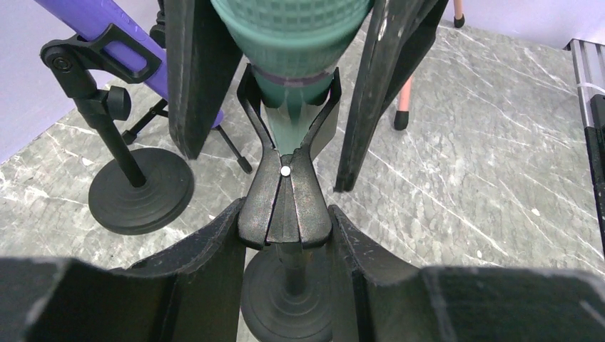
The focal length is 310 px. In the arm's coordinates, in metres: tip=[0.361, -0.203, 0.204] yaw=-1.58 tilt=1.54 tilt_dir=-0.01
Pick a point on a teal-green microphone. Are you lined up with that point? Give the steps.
Teal-green microphone: pixel (292, 35)
Going straight down, the gripper lands at: (289, 208)
Offset right in the image ≈ 0.003 m
Offset up in the image ≈ -0.007 m (measured parallel to the ground, though from here the point appears above the landing spot)
Image right, in the arm's axes = (cos(yaw), sin(yaw)) = (cos(-1.58), sin(-1.58)) = (-0.009, -1.000)
Image up, in the arm's axes = (-sin(yaw), cos(yaw)) = (1.000, -0.009)
Move = offset right × image right + offset up × image up = 0.003 × (-0.009, -1.000) + (-0.007) × (1.000, -0.009) = (-0.007, -0.003) m
Target = tip + move = (0.361, -0.203) + (-0.007, -0.003) = (0.354, -0.206) m
Length of the move = √((-0.007)² + (-0.003)²) = 0.008 m
Lined up (within 0.02 m)? 0.008 < 0.02, so yes
